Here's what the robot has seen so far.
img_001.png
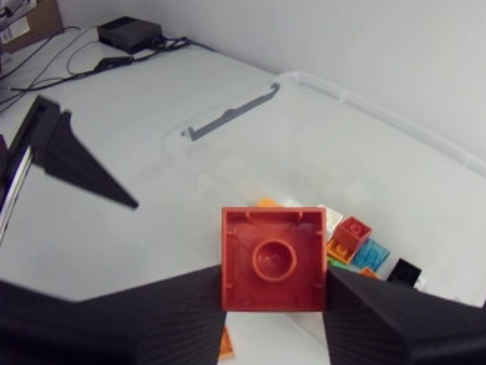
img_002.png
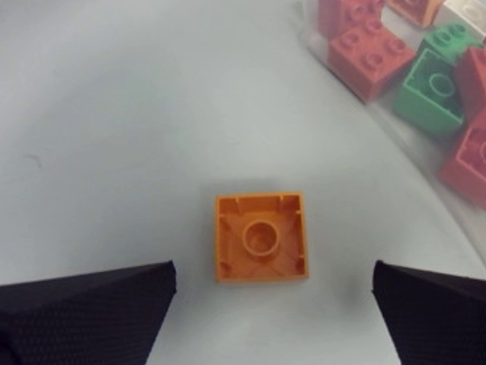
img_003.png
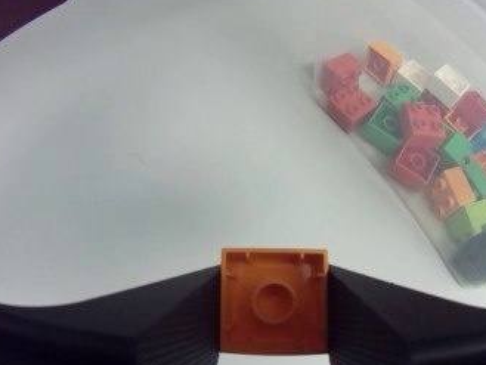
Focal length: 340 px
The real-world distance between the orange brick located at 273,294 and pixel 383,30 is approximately 15.8 cm.
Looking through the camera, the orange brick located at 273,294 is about 9.1 cm away.
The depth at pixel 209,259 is 23.6 cm.
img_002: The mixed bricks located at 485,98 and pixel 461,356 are 7.3 cm apart.
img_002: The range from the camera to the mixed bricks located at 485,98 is 7.9 cm.
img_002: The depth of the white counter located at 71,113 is 17.5 cm.
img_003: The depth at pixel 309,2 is 37.6 cm.
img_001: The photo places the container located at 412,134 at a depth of 28.2 cm.
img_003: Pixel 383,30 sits 16.6 cm from the camera.
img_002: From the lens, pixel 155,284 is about 9.5 cm away.
